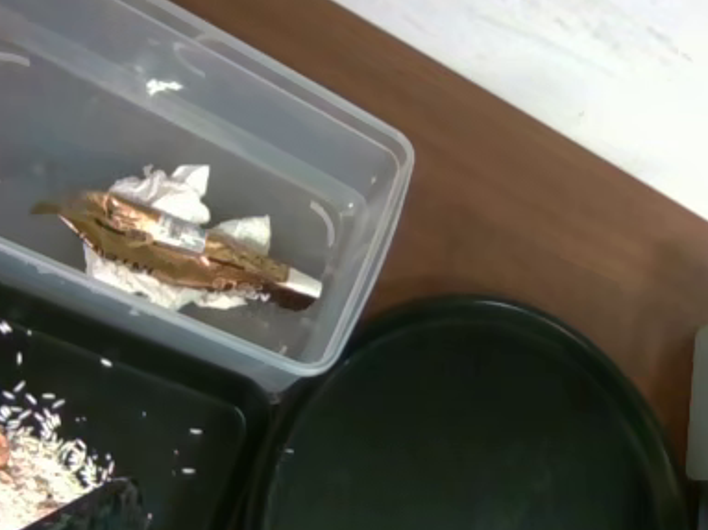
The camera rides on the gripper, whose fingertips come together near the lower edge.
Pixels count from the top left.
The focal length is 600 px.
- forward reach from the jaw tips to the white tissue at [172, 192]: 0.302 metres
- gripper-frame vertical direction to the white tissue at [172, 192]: down
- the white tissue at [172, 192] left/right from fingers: 0.174 metres to the left
